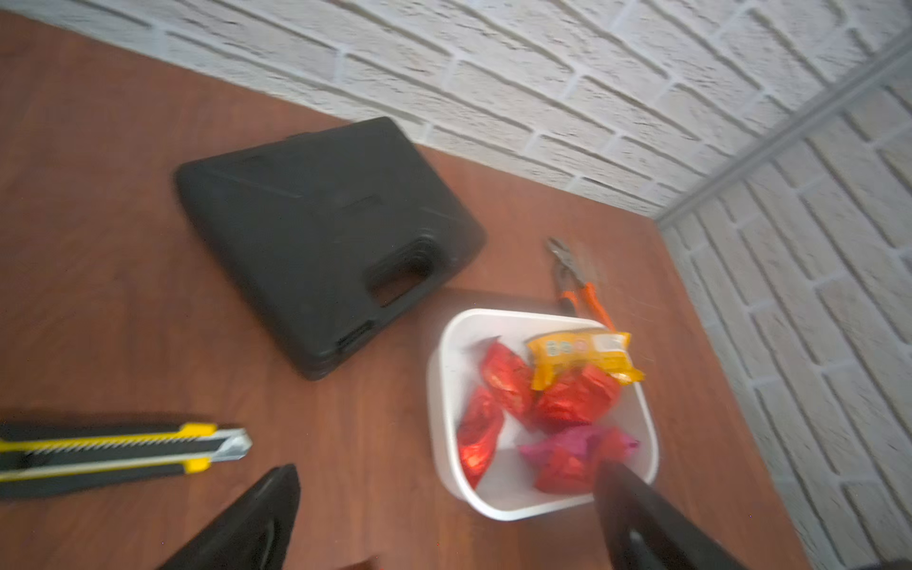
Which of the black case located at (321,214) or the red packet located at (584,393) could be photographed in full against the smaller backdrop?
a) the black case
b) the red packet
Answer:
b) the red packet
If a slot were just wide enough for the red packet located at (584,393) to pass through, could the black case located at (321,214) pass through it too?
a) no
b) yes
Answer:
a) no
